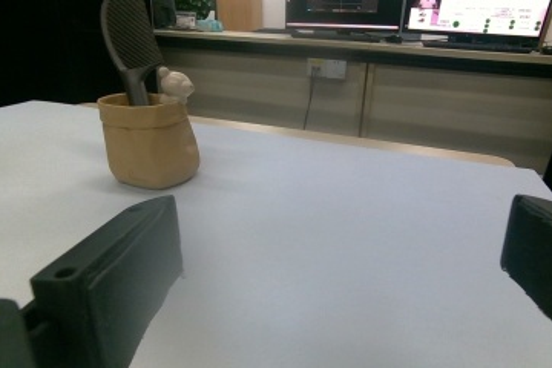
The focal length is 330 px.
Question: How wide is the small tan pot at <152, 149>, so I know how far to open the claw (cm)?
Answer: 7.5 cm

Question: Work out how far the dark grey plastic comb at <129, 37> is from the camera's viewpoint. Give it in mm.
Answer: 337 mm

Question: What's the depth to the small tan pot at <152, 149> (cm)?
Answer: 29.5 cm

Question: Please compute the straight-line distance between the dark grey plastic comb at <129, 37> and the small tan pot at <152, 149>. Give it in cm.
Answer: 13.3 cm

